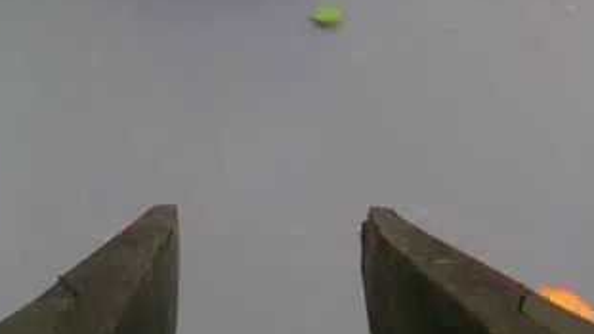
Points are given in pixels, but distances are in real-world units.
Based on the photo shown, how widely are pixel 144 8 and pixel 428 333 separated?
0.967ft

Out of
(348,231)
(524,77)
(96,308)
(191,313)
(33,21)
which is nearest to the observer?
(96,308)

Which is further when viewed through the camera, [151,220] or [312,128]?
[312,128]

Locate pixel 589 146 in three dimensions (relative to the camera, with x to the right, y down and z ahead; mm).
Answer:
(110, -9, 251)

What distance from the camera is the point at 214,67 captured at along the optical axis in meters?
0.295

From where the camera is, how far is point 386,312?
3.83 inches

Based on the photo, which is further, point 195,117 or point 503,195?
point 195,117

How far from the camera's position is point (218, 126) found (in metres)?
0.264

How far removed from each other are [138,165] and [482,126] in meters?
0.140

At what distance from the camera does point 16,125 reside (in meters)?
0.268

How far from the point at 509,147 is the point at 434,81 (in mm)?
49

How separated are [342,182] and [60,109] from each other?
0.443 feet

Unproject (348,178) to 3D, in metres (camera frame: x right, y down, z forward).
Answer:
(0.019, 0.004, 0.241)

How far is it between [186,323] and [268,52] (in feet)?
0.496

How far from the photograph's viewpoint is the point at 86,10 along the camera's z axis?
33.8 cm

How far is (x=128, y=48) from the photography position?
30.8 centimetres

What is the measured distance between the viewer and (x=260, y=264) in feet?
0.698

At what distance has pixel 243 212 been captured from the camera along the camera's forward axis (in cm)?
22.9

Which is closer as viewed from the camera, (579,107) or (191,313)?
(191,313)

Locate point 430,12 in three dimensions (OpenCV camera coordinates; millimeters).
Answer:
(67, -80, 323)

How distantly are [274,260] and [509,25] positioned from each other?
0.179 metres

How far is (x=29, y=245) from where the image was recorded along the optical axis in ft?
0.719

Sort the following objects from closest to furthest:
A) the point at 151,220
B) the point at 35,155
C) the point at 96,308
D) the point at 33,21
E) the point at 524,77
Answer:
the point at 96,308 → the point at 151,220 → the point at 35,155 → the point at 524,77 → the point at 33,21
